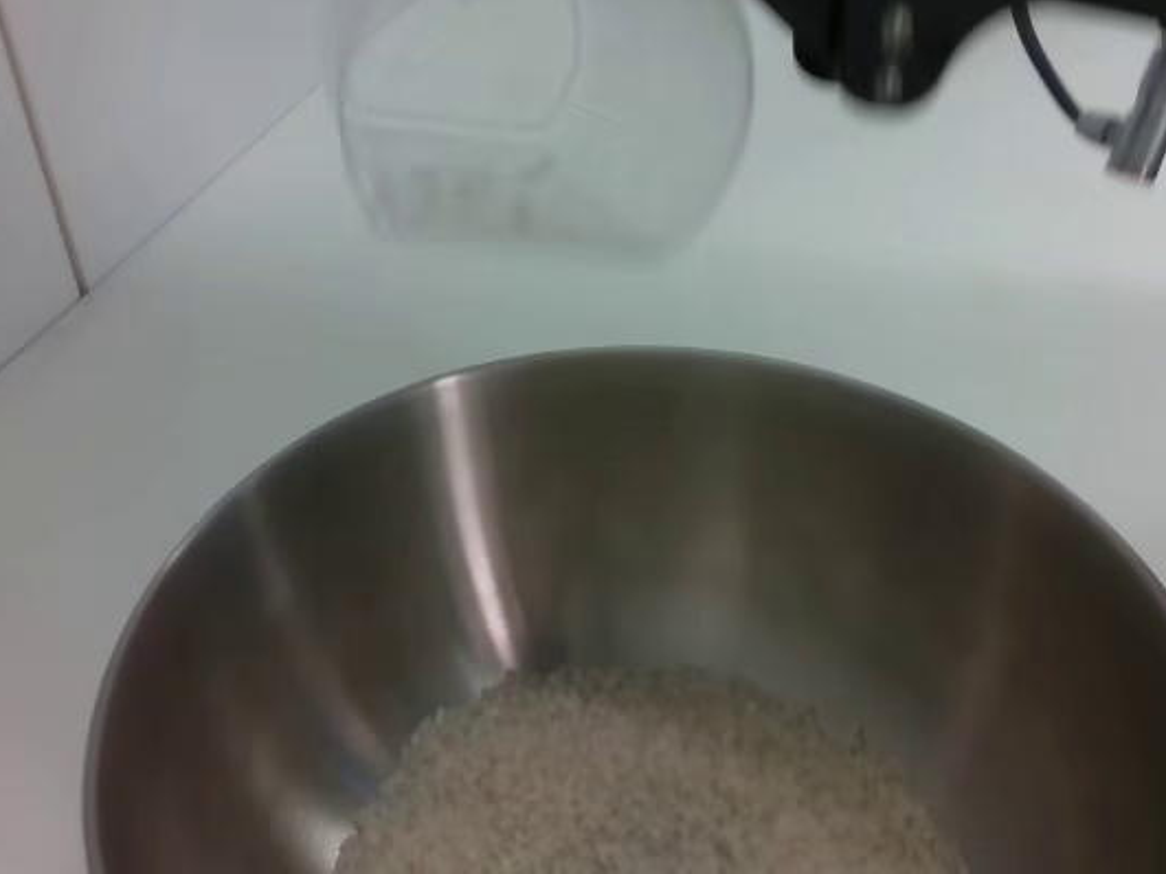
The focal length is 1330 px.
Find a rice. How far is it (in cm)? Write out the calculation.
Position in the image: (659, 787)
Opposite edges: (394, 774), (901, 774)
Size in pixels = 901 - 394 = 507 px
True size ≈ 12.7 cm
Distance from the camera = focal length × true size / size in pixels = 1330 × 12.7 / 507 = 33.3 cm
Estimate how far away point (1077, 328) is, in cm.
49.1
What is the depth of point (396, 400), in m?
0.346
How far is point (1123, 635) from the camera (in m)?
0.281
